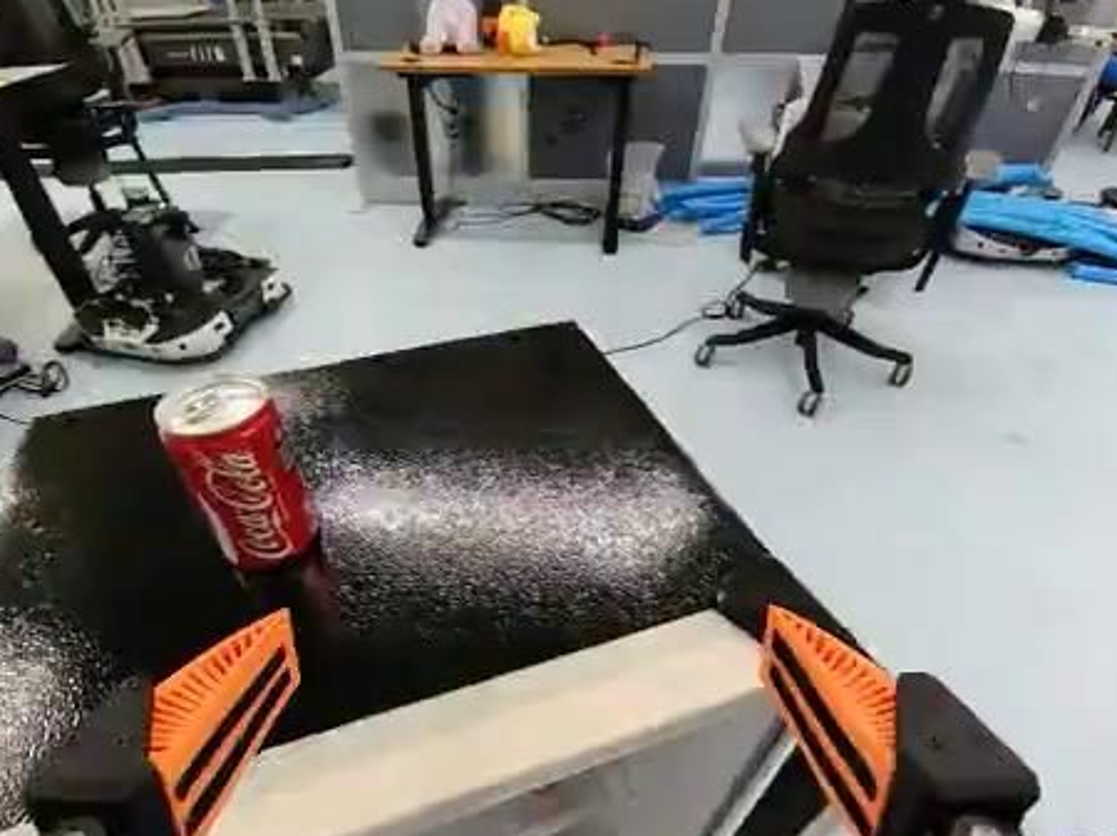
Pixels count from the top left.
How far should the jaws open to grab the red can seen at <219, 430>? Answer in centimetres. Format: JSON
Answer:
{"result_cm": 5.0}
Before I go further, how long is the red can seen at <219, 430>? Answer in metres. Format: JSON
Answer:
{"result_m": 0.107}
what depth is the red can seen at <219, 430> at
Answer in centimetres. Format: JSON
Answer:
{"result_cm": 29.1}
